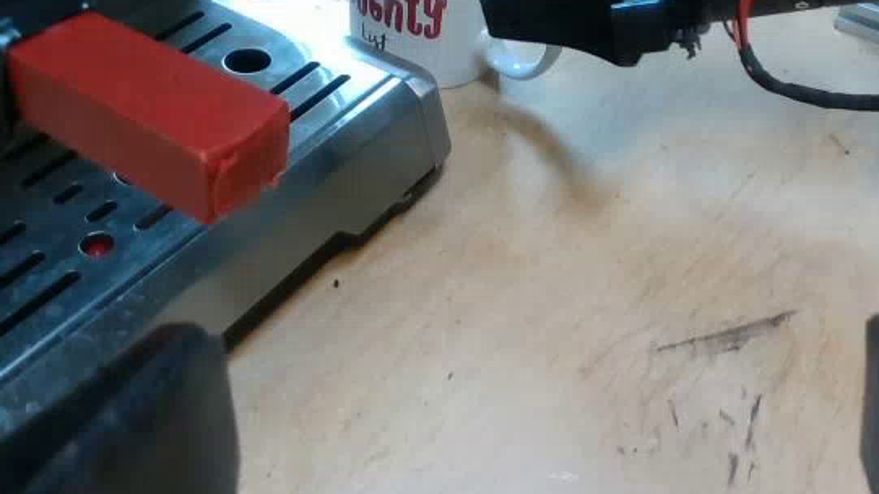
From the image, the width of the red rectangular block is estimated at 24 mm.
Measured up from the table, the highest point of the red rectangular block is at 195 mm.
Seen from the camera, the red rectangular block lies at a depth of 159 mm.
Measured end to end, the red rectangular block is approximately 51 mm.
